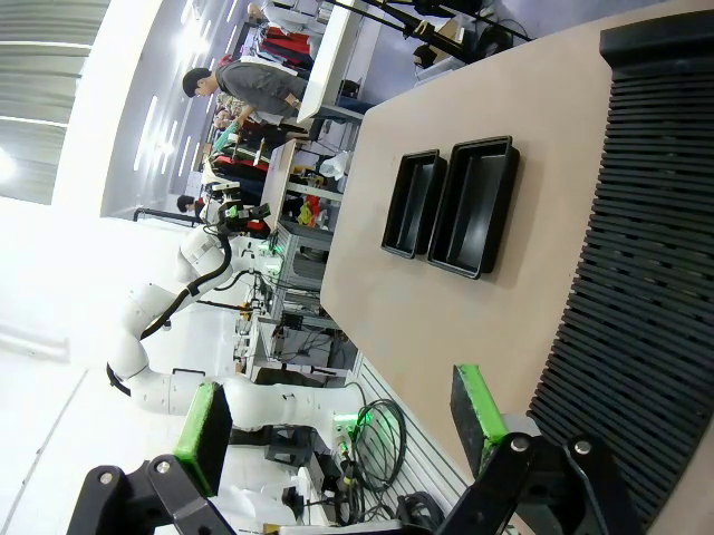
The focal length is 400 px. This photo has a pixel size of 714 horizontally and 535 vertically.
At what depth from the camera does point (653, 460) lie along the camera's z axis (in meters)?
0.232

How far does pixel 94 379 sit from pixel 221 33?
18.773 feet

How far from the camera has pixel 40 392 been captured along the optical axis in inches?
109.87

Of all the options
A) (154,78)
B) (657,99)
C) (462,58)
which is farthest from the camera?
(154,78)

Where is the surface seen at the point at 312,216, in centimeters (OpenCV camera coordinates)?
(-50.2, -65.1, 442.5)

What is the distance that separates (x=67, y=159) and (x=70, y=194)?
348 millimetres

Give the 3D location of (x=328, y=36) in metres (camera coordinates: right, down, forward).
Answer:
(-0.170, -1.366, 2.022)

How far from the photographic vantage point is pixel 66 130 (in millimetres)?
3034

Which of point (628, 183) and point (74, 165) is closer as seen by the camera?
point (628, 183)

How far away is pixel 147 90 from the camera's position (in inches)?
145.94

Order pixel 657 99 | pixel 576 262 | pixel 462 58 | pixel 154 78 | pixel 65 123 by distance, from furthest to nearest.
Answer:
pixel 154 78
pixel 65 123
pixel 462 58
pixel 576 262
pixel 657 99

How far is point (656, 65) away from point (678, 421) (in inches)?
12.31

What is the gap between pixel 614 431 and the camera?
0.276 metres

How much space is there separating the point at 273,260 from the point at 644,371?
8.399 ft

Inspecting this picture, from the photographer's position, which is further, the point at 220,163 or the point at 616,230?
the point at 220,163

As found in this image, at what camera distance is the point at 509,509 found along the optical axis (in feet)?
0.234

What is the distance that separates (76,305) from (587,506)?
429.2 cm

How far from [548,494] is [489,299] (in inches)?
17.17

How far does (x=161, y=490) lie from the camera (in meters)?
0.079

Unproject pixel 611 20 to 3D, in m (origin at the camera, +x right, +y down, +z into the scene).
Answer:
(0.298, -0.300, 0.337)

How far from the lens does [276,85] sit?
2.334 meters

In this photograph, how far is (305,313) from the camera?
9.377 ft

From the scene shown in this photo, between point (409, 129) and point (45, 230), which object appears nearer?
point (409, 129)
